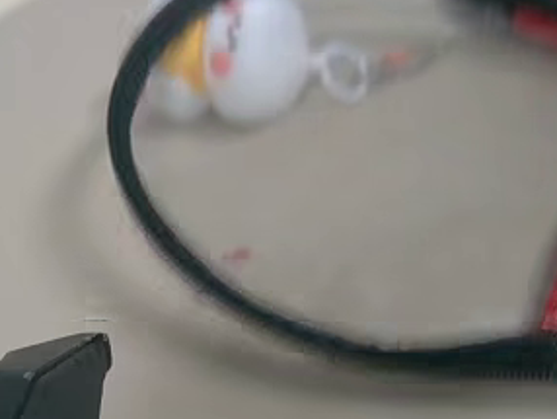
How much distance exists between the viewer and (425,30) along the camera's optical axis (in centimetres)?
30.5

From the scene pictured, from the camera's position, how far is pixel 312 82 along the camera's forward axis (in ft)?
0.938

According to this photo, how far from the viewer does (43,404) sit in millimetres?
75

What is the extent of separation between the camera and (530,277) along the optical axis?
0.690 feet

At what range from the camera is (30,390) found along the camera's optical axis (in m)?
0.074

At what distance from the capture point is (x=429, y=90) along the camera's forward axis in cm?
27.7

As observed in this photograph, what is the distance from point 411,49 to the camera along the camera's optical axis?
0.972 feet

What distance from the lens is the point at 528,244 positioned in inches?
8.63

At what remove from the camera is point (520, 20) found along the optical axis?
28.8cm

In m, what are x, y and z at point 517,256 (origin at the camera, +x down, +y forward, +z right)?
(0.014, 0.217, 0.067)
